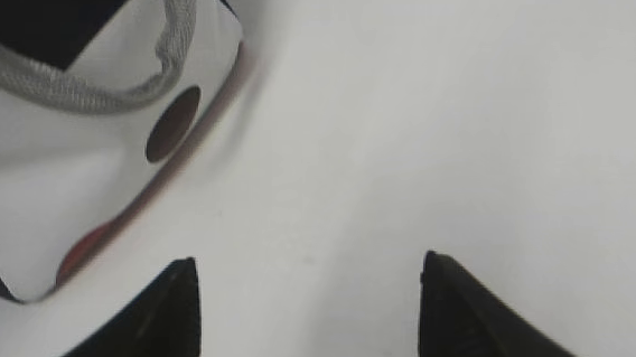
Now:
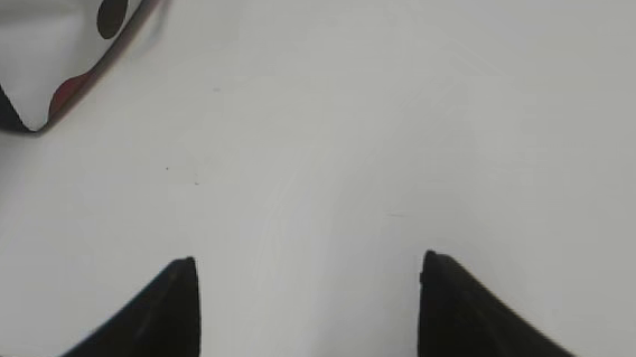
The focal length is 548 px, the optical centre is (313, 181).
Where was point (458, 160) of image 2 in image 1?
out of view
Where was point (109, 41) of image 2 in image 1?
[161, 162]
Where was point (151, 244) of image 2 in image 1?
out of view
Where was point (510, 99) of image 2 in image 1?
out of view
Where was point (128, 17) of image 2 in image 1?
[196, 118]
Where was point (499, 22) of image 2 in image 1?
out of view
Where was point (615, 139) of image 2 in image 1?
out of view
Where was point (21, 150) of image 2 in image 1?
[13, 324]
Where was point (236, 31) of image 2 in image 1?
[347, 159]
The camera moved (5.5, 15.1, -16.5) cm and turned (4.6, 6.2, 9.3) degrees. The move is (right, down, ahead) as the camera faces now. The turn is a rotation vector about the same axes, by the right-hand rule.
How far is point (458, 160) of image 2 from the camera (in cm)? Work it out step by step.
Same point in image 1: out of view, so can't triangulate
Estimated depth ≈ 40.9 cm
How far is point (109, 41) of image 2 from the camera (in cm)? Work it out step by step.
Same point in image 1: (161, 162)
Lens distortion: small
Corrected for the turn = (161, 162) rotated by (-4.6, -6.2, -9.3) degrees = (97, 237)
Shift in y = 237 - 41 = 196 px
Pixels from centre = 237 - 181 = 56 px
Depth = (focal length * move down - pixels from centre * move ahead) / shift = (548 * 15.1 - 56 * (-16.5)) / 196 = (8274.8 - (-924)) / 196 = 9198.8 / 196 = 46.9 cm
